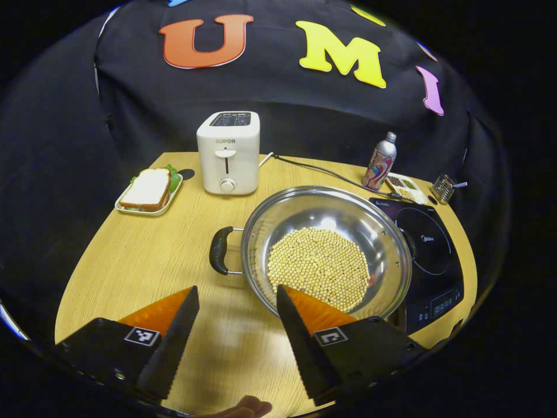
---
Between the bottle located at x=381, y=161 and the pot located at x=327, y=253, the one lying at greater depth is the bottle.
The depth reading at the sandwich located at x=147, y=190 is 12.0 in.
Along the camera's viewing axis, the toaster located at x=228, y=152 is 11.8 in out.
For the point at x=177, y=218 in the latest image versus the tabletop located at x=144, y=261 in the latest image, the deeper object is the point at x=177, y=218 in the latest image.
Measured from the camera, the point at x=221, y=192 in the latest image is 14.2 in away.
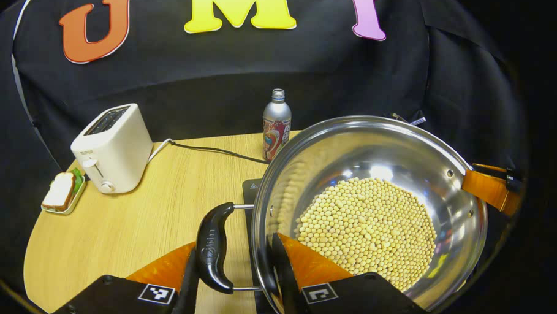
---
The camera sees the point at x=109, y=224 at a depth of 10.2 in.
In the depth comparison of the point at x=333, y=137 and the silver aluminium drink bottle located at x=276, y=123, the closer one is the point at x=333, y=137.
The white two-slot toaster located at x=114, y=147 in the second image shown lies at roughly 11.0 in from the camera.
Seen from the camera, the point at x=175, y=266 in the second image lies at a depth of 3.4 in.
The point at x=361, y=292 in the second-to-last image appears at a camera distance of 9.7 in.
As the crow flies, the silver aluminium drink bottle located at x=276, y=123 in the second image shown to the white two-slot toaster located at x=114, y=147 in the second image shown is 13.2 in.
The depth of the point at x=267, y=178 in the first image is 17.8 in.
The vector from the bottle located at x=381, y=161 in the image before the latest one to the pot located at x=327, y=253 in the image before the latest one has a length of 12.2 in.
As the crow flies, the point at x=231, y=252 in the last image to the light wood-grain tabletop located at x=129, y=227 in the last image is 8.2 in.
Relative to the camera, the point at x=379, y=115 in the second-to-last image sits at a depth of 22.0 in.
